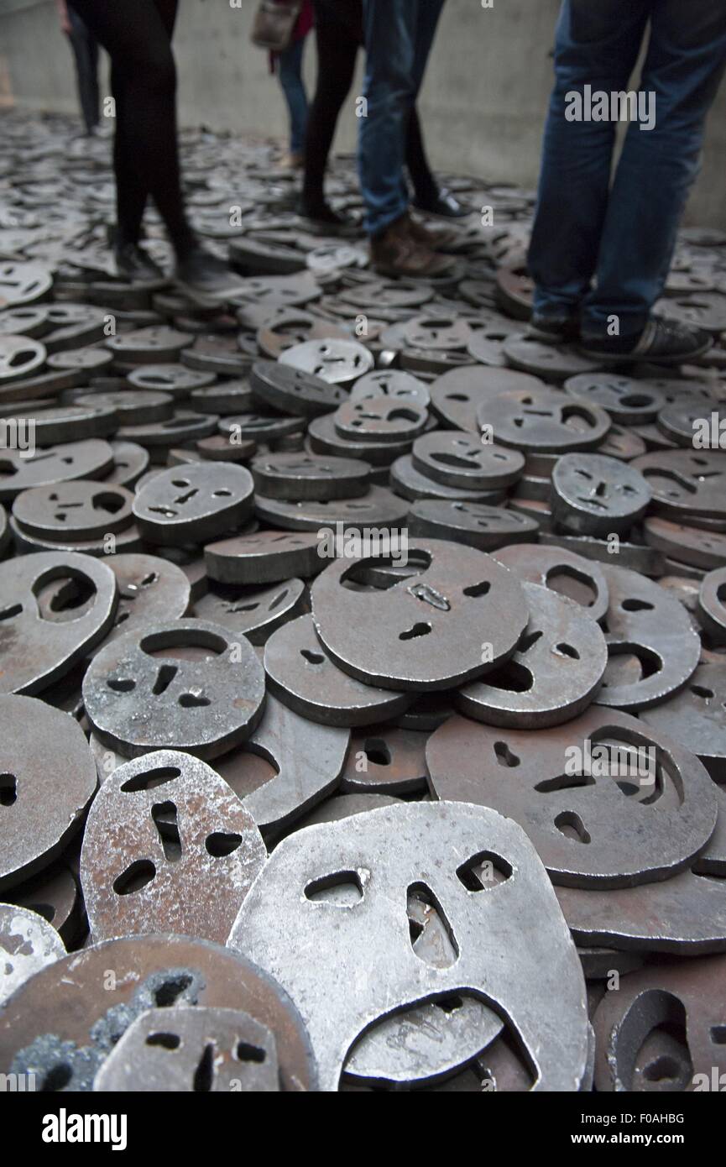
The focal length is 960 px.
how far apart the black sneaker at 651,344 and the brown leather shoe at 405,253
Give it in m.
About 0.73 meters.
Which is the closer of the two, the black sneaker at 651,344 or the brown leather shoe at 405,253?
The black sneaker.
